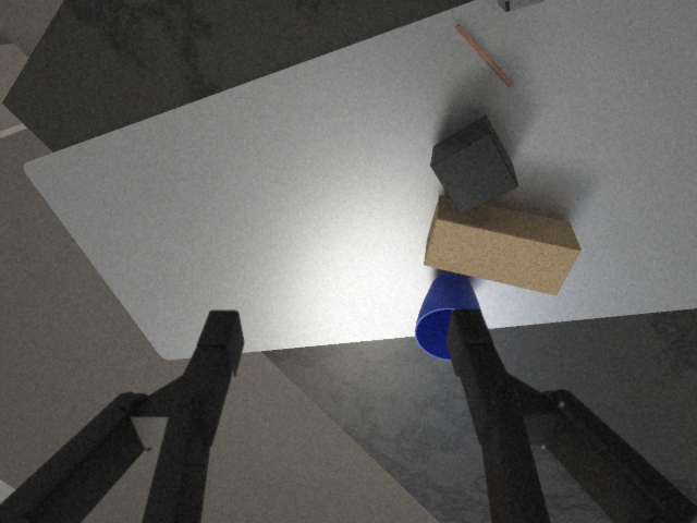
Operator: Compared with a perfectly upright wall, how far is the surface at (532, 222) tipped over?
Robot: 0°
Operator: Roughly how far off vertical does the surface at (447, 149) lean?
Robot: 0°
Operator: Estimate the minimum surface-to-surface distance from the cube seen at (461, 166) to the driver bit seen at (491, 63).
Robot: 20mm
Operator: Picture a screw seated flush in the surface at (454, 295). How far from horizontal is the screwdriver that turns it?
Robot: 7°
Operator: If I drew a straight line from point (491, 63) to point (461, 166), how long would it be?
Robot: 62mm
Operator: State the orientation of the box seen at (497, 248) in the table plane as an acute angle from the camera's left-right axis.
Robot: 7°
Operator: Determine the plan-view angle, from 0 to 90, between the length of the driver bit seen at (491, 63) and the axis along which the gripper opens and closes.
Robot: 40°
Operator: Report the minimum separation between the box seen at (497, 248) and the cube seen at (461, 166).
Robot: 6mm
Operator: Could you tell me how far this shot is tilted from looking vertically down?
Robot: 36°
